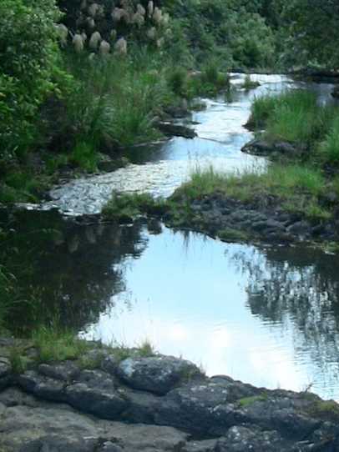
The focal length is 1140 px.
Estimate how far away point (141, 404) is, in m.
9.461
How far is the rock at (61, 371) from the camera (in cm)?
990.6
